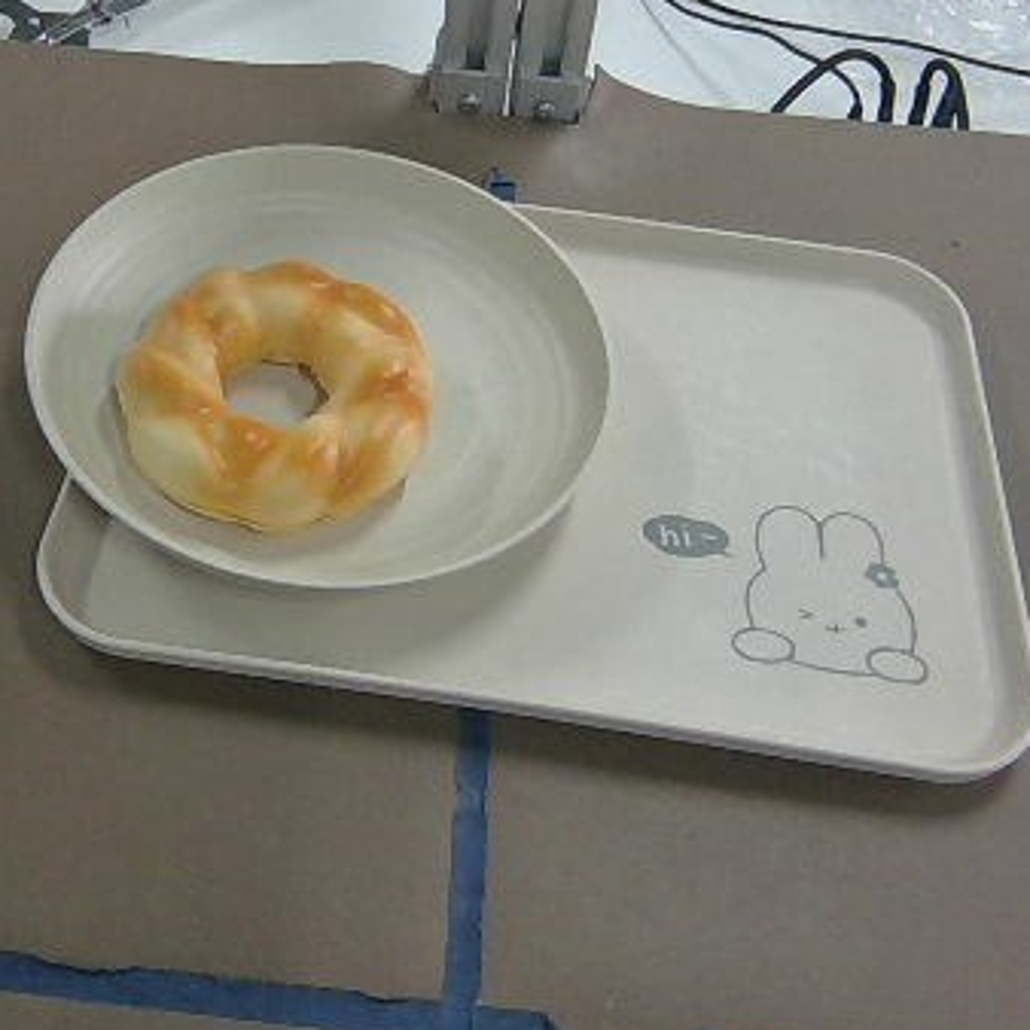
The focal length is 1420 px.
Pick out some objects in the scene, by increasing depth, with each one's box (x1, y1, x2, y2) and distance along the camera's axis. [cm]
bread ring: [116, 262, 433, 530]; 47.2 cm
white plate: [24, 146, 609, 591]; 51.7 cm

